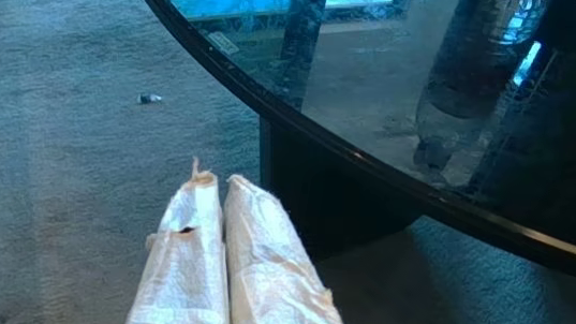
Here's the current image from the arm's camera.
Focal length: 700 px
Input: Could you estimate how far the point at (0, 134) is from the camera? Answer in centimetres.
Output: About 98.2 centimetres
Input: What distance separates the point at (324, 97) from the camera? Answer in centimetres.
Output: About 46.5 centimetres
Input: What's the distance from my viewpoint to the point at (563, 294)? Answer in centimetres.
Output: About 93.8 centimetres
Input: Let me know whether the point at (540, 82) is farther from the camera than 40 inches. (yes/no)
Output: No
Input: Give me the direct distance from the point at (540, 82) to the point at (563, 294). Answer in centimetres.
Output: About 51.8 centimetres
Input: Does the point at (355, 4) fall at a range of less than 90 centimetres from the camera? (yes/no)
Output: Yes
